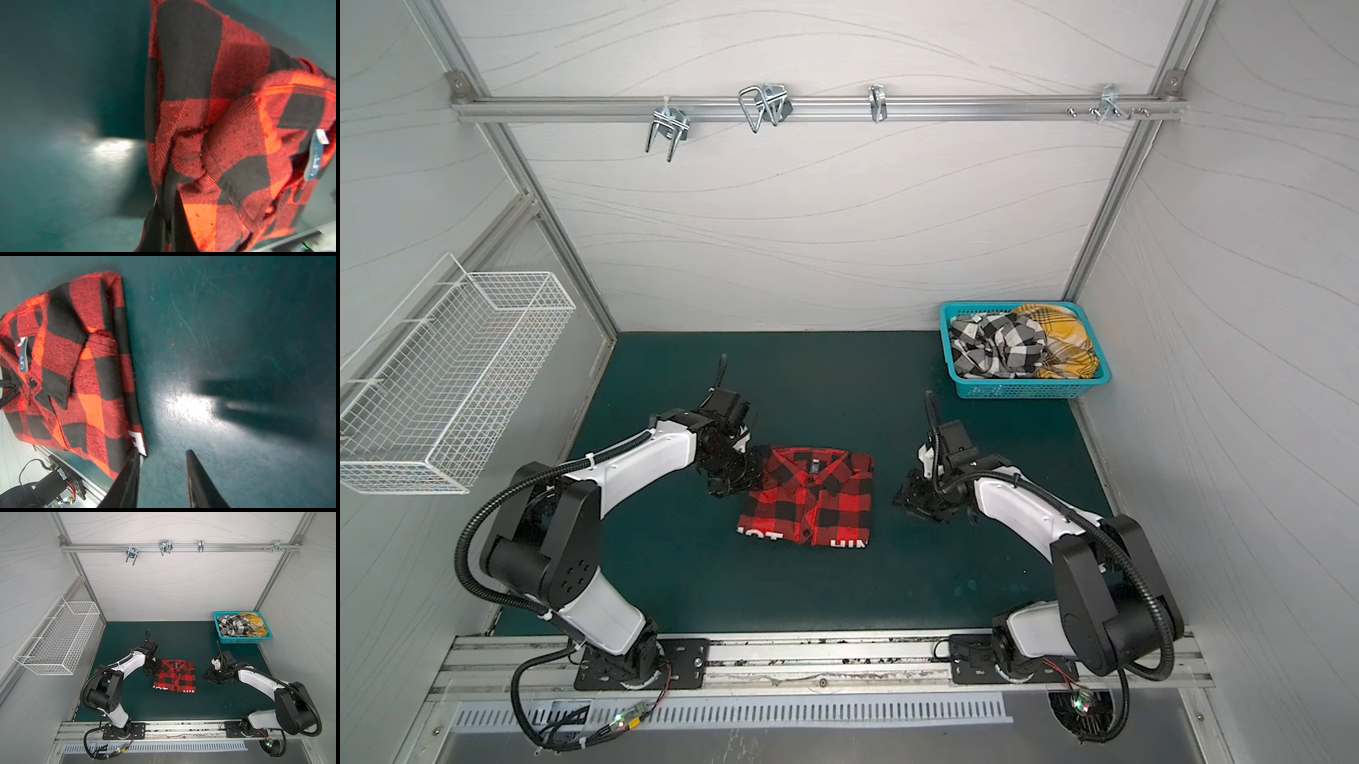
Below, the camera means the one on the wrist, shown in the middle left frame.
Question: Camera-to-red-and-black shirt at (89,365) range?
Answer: 5.2 inches.

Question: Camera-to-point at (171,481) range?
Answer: 6.7 inches.

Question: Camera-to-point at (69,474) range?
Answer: 14.3 inches.

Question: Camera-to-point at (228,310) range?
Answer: 3.6 inches.

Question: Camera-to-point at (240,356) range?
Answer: 3.8 inches.

